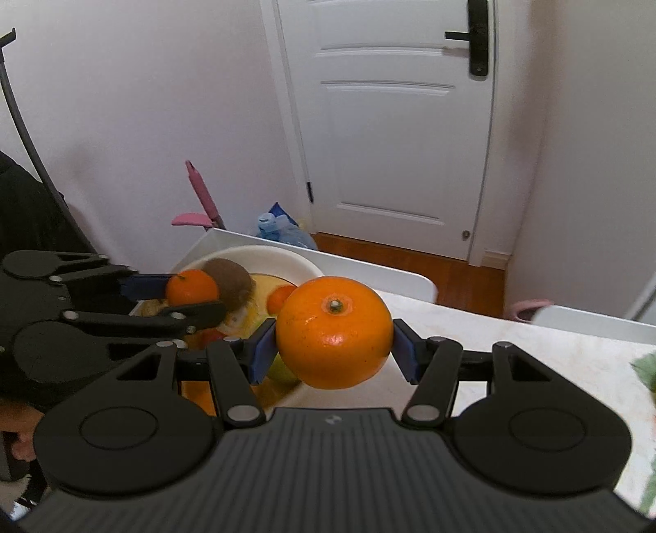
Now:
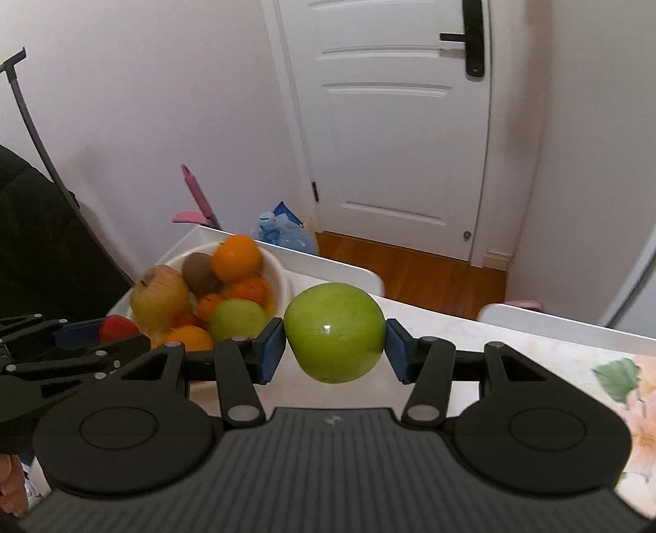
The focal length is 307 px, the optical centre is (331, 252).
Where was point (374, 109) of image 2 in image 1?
[373, 107]
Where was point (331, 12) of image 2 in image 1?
[332, 8]
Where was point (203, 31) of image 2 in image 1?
[201, 24]
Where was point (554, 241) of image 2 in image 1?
[563, 240]
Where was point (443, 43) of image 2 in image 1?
[447, 42]
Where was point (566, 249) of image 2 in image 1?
[578, 248]
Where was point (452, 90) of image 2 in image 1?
[455, 89]
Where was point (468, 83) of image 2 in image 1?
[471, 82]
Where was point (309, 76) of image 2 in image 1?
[307, 73]
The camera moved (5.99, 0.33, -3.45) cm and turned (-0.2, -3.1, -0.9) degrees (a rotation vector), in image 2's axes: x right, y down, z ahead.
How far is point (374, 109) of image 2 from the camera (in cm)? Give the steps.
Match in image 1: (373, 107)
Lens distortion: too large to triangulate
Estimated depth ≈ 105.6 cm
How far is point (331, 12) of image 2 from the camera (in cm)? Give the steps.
Match in image 1: (332, 8)
Lens distortion: too large to triangulate
Estimated depth ≈ 84.5 cm
